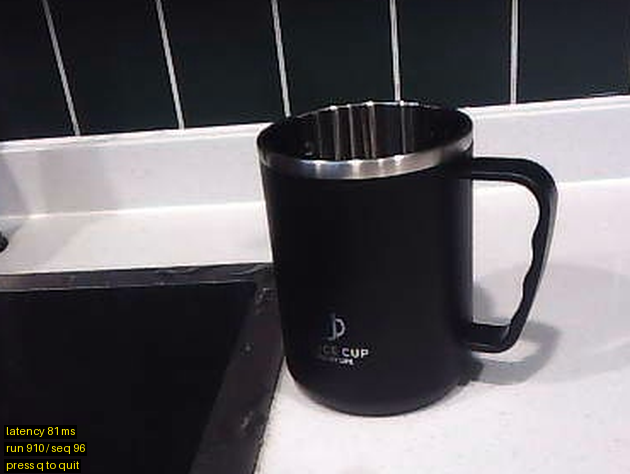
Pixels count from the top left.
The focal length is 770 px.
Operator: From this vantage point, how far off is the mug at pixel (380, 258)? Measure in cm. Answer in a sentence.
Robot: The mug at pixel (380, 258) lies at roughly 28.4 cm from the camera.
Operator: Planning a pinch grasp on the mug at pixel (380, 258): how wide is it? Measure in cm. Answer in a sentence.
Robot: The mug at pixel (380, 258) is roughly 10.8 cm across.
